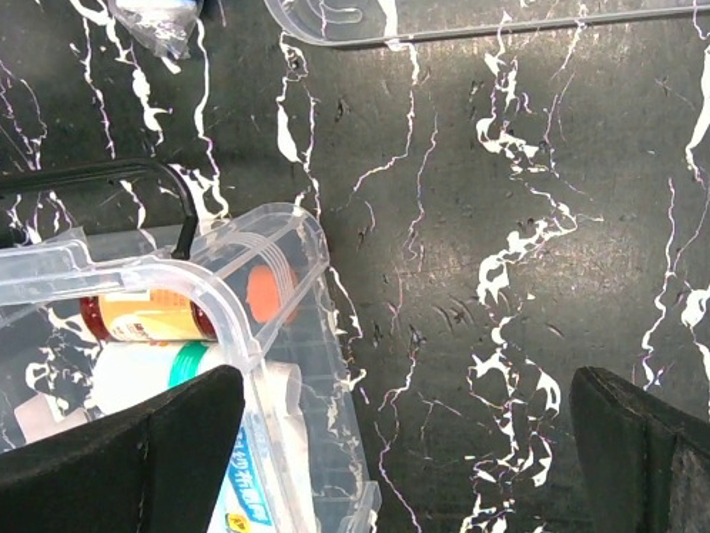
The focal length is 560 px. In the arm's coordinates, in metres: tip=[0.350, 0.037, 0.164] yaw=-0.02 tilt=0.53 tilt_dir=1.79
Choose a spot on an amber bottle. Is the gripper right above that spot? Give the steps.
Amber bottle: pixel (143, 314)
Where the gripper would land: (452, 241)
Offset right in the image ≈ -0.145 m
Offset up in the image ≈ -0.030 m
Image right, in the arm's axes = (cos(yaw), sin(yaw)) = (cos(-0.02), sin(-0.02)) = (1.000, -0.020)
Image up, in the arm's axes = (-sin(yaw), cos(yaw)) = (0.020, 1.000)
Move = offset right × image right + offset up × image up = -0.145 × (1.000, -0.020) + (-0.030) × (0.020, 1.000) = (-0.146, -0.027) m
Target = tip + move = (0.350, 0.037) + (-0.146, -0.027) = (0.204, 0.010) m
Distance to move = √((-0.146)² + (-0.027)²) = 0.148 m
Lined up (within 0.02 m)? 0.148 ≥ 0.02, so no
